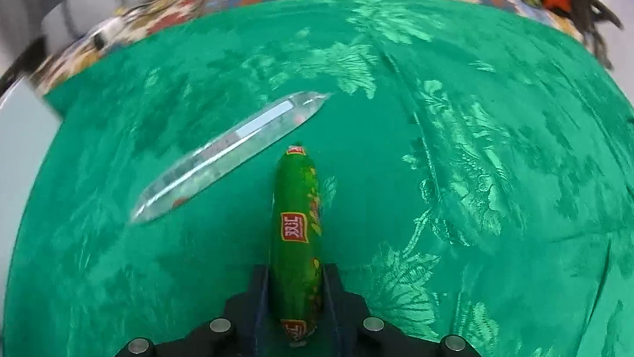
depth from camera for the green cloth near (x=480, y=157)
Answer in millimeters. It's 143 millimeters away.
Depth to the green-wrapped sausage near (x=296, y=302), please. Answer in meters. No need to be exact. About 0.11 meters from the camera.
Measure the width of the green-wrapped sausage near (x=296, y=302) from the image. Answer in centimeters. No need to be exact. Best guess: 2 centimeters.
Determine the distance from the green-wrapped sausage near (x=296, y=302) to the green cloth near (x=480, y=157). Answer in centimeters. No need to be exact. Estimated: 14 centimeters.
